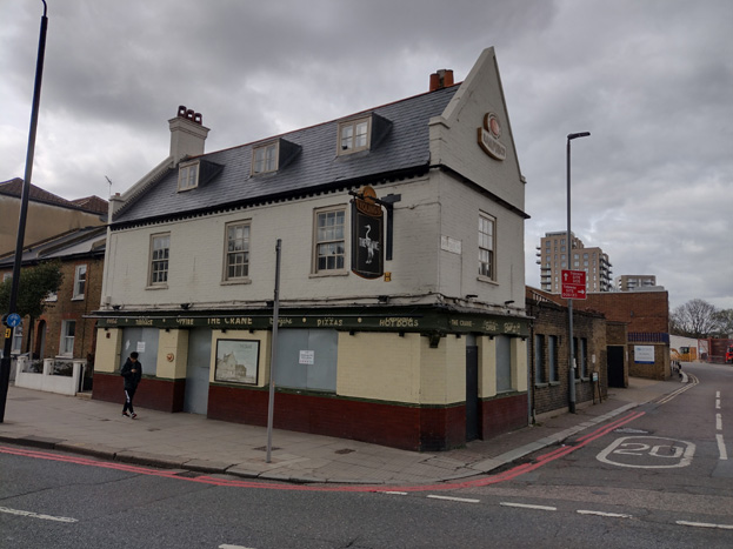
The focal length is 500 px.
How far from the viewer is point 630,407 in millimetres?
22250

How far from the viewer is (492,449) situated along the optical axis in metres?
12.2

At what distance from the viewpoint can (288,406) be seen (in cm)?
1384

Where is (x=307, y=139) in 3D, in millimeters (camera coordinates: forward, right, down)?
(16734, -1958, -4503)

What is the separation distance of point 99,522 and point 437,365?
295 inches

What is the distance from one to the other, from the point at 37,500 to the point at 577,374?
2002cm

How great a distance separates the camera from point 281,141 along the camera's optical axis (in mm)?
16297

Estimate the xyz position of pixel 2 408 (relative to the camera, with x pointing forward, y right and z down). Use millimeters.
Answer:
(13328, -9637, 3555)

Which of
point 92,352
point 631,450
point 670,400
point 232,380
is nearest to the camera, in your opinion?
point 631,450

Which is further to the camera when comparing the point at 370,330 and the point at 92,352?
the point at 92,352

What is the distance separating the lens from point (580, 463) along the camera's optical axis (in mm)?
11000

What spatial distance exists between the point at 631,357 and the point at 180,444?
41.1 metres

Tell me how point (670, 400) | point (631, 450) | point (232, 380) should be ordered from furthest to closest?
point (670, 400) > point (232, 380) > point (631, 450)

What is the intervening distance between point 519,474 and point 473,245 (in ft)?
19.8

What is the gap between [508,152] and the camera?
52.5 ft

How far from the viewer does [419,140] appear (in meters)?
13.2

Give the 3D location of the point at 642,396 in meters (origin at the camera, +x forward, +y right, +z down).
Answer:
(27.47, 15.11, 6.68)

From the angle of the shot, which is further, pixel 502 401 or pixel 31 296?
pixel 31 296

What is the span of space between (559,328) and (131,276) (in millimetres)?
16427

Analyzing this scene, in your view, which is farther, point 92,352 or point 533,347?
point 92,352

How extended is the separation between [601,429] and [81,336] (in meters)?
22.1

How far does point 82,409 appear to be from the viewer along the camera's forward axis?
16.3m

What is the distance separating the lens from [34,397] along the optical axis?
18.5 m
